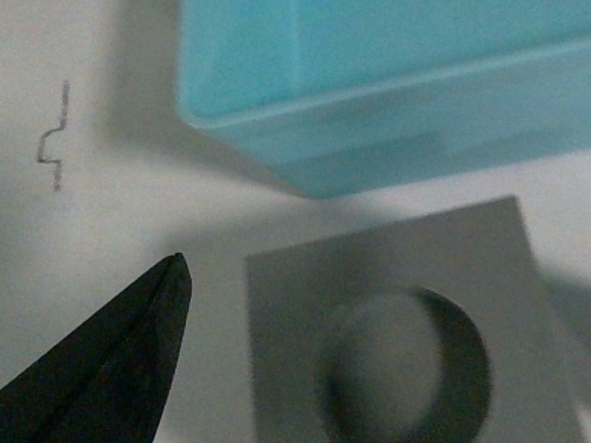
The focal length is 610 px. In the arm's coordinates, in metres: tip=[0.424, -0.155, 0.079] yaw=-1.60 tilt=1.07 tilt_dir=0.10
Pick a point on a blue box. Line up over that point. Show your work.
Blue box: pixel (415, 6)
Where the gripper would land: (459, 357)
Error right in the picture ~ -0.016 m
Error up in the picture ~ 0.187 m
Picture right, in the arm's axes = (cos(yaw), sin(yaw)) = (cos(-1.60), sin(-1.60)) = (-0.029, -1.000)
Picture up, in the arm's axes = (-sin(yaw), cos(yaw)) = (1.000, -0.029)
Move = error right * picture right + error up * picture up = -0.016 * (-0.029, -1.000) + 0.187 * (1.000, -0.029) = (0.187, 0.011) m
New position = tip + move = (0.424, -0.155) + (0.187, 0.011) = (0.611, -0.144) m
Distance to move = sqrt(0.187**2 + 0.011**2) = 0.187 m
Lined up to begin with (within 0.02 m)? 0.187 >= 0.02, so no
